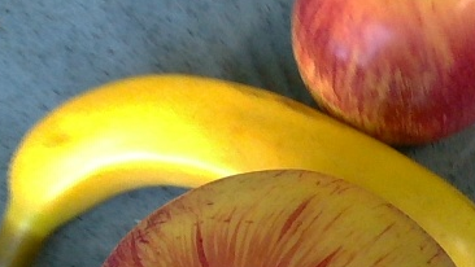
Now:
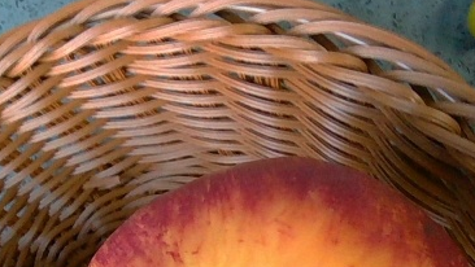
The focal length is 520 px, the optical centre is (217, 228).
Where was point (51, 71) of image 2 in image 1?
out of view
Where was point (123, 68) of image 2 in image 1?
out of view
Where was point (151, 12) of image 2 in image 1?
out of view
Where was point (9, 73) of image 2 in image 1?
out of view
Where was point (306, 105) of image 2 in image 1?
out of view
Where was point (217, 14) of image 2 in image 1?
out of view
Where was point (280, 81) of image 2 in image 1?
out of view
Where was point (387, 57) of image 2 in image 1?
out of view
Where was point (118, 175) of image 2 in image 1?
out of view
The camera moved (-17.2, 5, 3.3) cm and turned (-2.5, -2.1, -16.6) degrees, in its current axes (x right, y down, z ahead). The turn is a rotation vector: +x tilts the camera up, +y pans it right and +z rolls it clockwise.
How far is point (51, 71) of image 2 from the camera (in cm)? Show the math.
Match in image 1: out of view, so can't triangulate
Estimated depth ≈ 15.7 cm
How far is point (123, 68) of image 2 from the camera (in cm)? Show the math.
Match in image 1: out of view, so can't triangulate
Estimated depth ≈ 15.8 cm
